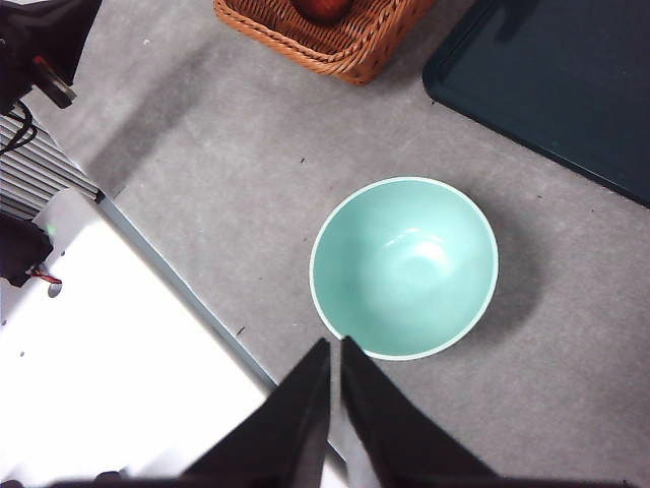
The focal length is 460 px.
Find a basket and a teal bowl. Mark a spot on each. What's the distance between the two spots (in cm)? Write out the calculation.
Basket: at (352, 50), depth ≈ 35.1 cm
Teal bowl: at (404, 261), depth ≈ 34.0 cm
Offset in the image plane ≈ 16.6 cm
Depth offset = 35.1 - 34.0 = 1.1 cm
Straight-line distance = √(offset in the image plane² + depth offset²) = √(16.6² + 1.1²) = 16.6 cm
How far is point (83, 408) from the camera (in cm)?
40.2
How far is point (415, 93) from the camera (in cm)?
39.0
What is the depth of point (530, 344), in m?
0.295
